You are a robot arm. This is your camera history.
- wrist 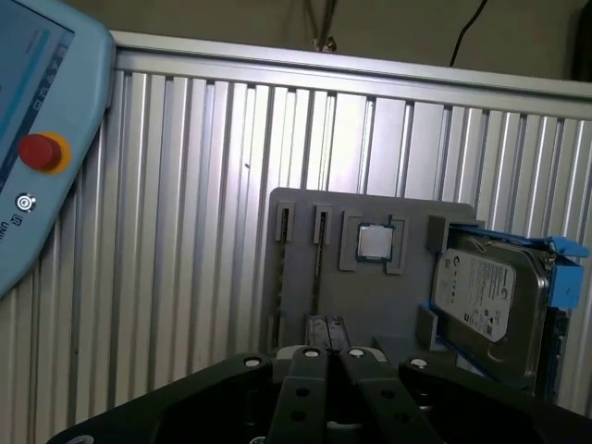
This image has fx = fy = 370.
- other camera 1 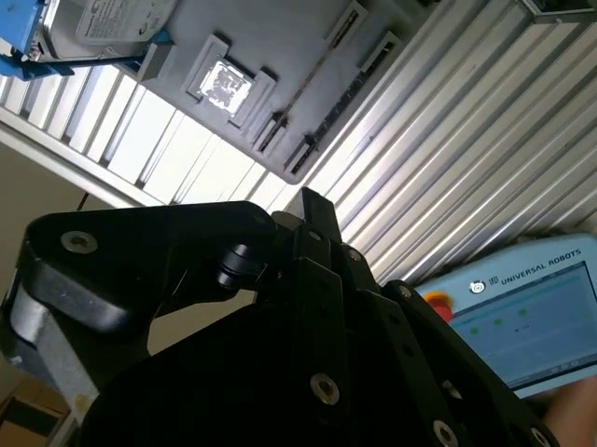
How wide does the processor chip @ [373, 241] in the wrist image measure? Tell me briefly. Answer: The processor chip @ [373, 241] in the wrist image has a width of 33 millimetres.
